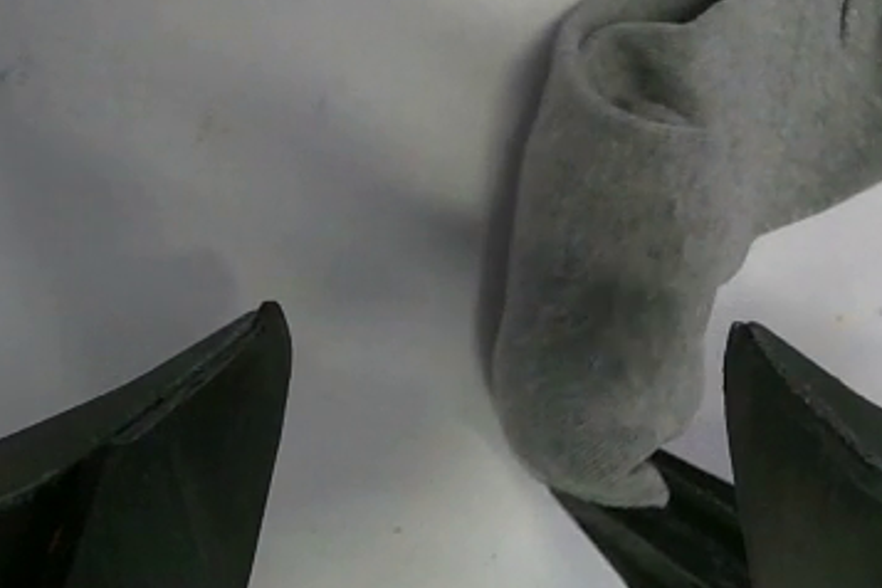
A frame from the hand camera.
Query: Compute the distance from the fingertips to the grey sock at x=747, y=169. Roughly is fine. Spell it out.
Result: Eight centimetres
